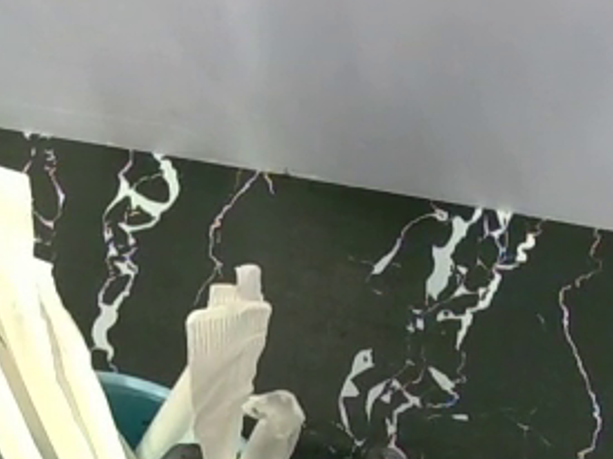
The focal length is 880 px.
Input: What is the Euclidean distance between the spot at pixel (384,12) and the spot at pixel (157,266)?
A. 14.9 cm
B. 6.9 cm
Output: A
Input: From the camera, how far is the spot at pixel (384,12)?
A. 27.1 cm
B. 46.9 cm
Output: A
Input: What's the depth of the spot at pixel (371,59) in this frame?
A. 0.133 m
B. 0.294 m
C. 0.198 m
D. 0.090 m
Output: B
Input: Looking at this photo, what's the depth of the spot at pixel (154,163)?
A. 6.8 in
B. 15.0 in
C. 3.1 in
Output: B
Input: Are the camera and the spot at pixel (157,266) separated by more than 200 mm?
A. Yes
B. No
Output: A
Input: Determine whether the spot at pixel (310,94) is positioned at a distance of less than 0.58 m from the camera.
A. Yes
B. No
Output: A
